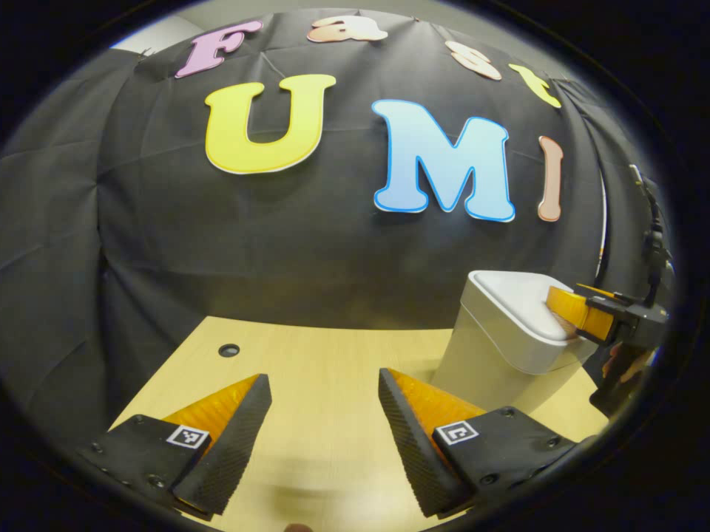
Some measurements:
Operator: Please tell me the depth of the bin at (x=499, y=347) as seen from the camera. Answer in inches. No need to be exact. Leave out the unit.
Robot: 10
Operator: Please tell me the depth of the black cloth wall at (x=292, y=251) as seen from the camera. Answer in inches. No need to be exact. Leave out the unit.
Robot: 22
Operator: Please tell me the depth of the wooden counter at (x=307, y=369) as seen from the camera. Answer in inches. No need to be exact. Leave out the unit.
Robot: 19
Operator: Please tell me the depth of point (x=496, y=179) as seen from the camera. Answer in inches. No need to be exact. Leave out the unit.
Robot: 20
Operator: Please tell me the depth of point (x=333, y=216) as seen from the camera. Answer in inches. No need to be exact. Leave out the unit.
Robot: 21
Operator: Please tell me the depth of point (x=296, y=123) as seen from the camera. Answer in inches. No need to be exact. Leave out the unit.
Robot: 18
